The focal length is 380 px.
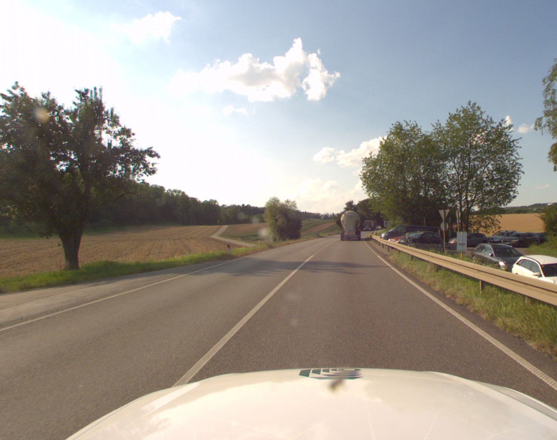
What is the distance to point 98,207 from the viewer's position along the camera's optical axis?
2605 centimetres

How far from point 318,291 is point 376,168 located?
36233 mm

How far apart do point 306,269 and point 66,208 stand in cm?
1655

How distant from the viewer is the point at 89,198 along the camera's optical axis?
83.9 ft

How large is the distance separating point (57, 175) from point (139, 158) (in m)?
5.73

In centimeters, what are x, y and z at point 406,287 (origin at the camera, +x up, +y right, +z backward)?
(-173, 336, -937)

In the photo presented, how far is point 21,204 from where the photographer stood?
23.2 meters

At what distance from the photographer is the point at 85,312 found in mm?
7791

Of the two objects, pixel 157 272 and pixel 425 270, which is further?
pixel 157 272

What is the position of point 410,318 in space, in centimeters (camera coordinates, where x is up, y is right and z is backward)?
(-165, 227, -612)

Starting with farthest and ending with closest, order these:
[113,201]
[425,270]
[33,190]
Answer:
[113,201] → [33,190] → [425,270]

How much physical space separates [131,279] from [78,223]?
1247cm

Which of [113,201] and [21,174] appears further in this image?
[113,201]

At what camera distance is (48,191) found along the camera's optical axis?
23.6 metres

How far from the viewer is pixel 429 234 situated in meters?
26.9

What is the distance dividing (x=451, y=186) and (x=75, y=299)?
3785 cm

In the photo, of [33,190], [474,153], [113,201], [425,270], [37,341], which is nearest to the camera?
[37,341]

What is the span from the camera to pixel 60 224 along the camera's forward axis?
971 inches

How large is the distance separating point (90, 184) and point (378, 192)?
30256mm

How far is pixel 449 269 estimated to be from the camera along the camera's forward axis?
36.6ft

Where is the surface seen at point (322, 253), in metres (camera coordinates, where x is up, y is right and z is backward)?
(-2.10, 2.95, -23.48)

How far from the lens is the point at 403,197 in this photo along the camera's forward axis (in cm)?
4012

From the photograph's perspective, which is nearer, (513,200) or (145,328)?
(145,328)
